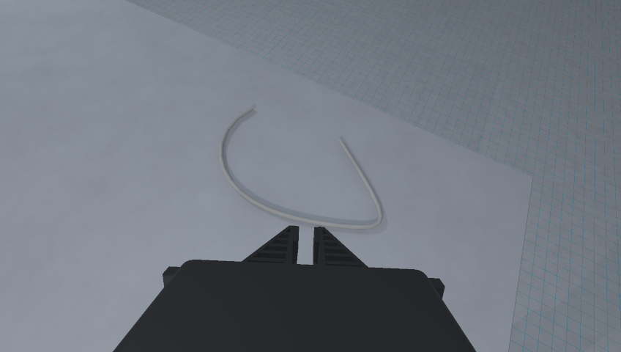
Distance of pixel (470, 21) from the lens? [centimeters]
213.3 cm
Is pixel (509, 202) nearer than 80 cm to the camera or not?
yes
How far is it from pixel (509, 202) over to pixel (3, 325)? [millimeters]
629 mm
